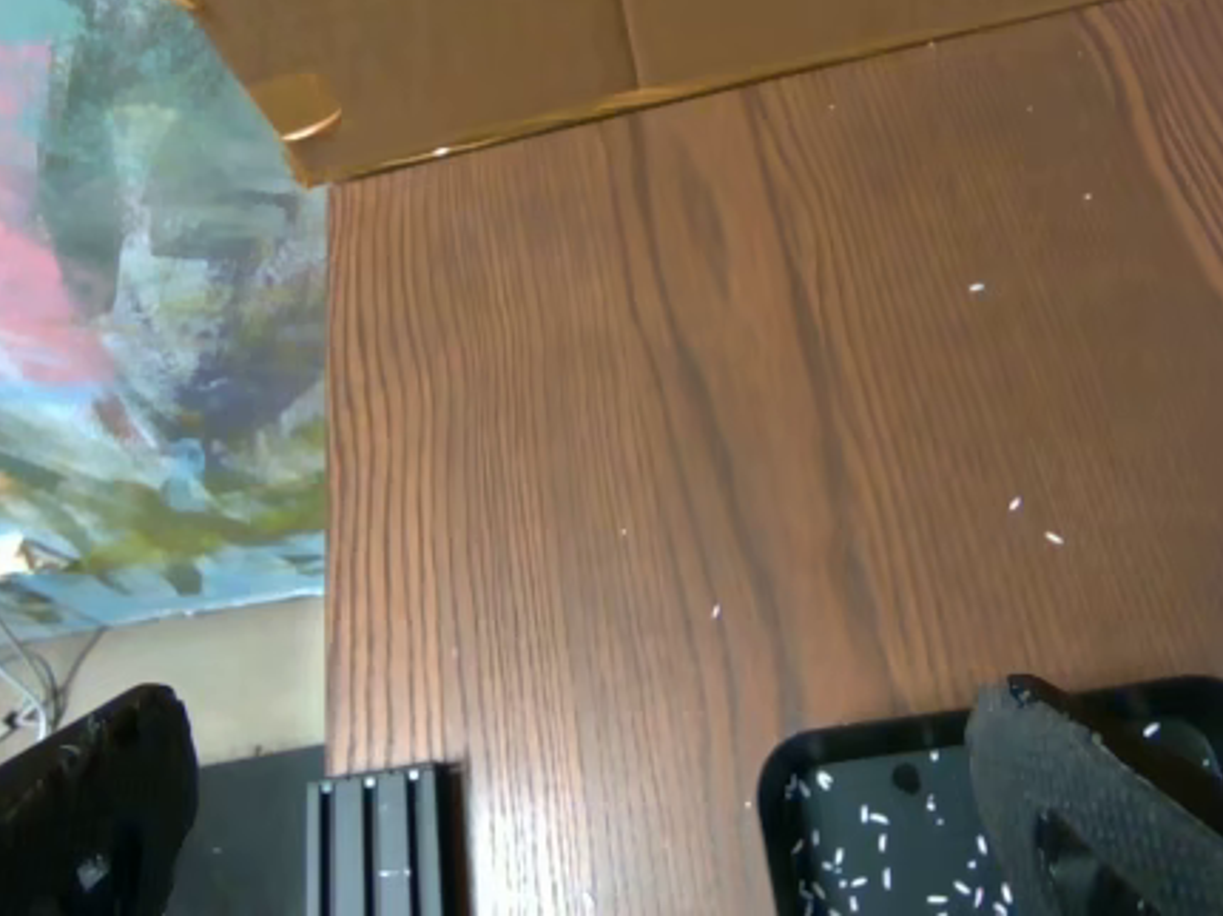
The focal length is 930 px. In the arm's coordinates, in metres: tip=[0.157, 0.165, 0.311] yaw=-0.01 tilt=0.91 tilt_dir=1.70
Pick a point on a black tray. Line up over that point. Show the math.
Black tray: pixel (857, 863)
Where the gripper would land: (705, 818)
Gap right in the image ≈ 0.059 m
Gap up in the image ≈ -0.015 m
Image right, in the arm's axes = (cos(yaw), sin(yaw)) = (cos(-0.01), sin(-0.01)) = (1.000, -0.010)
Image up, in the arm's axes = (-sin(yaw), cos(yaw)) = (0.010, 1.000)
Move = gap right × image right + gap up × image up = 0.059 × (1.000, -0.010) + (-0.015) × (0.010, 1.000) = (0.059, -0.016) m
Target = tip + move = (0.157, 0.165) + (0.059, -0.016) = (0.216, 0.149) m
Length of the move = √(0.059² + (-0.016)²) = 0.061 m
Already lined up (within 0.02 m)? 0.061 ≥ 0.02, so no
